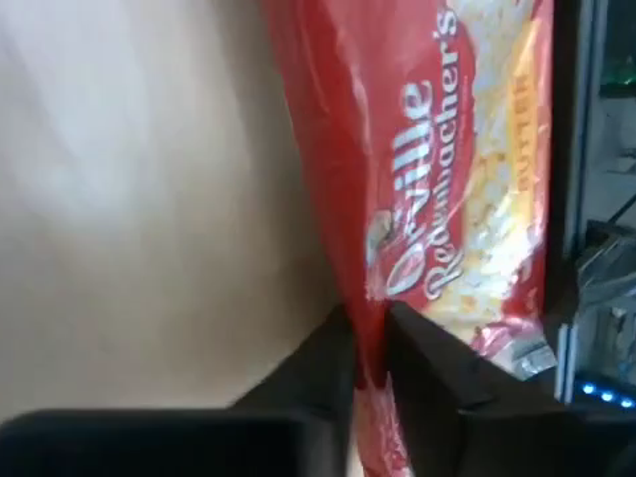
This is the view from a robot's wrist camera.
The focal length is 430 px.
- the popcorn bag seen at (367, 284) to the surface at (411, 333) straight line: 1.3 cm.
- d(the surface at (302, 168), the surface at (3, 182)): 5.4 cm.
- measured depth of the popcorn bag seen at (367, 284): 8.9 cm.
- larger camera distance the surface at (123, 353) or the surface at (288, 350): The surface at (288, 350).
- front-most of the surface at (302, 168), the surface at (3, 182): The surface at (3, 182).
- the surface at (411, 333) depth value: 8.4 cm.
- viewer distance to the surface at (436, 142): 9.8 cm.
